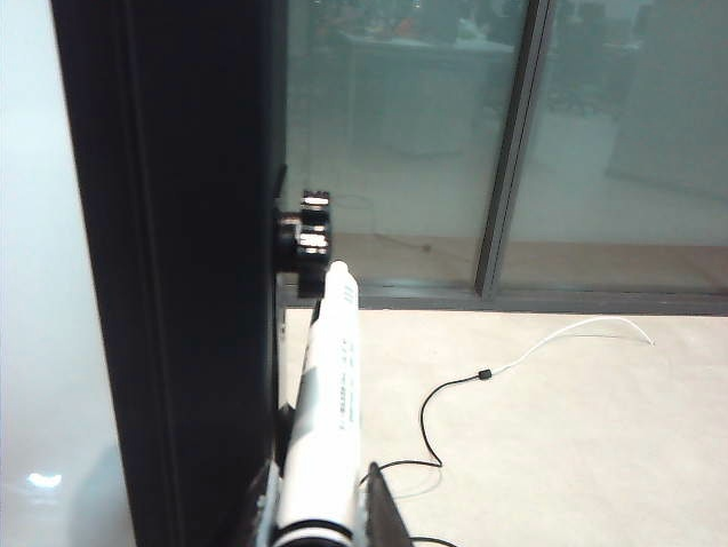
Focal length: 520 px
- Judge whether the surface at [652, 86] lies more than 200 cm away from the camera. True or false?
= false
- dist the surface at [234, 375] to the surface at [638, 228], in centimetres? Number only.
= 201.6
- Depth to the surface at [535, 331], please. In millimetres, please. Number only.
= 1845
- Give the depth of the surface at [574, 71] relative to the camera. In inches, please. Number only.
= 61.8
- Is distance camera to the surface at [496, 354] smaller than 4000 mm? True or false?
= true
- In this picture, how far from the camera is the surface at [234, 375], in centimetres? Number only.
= 11.0
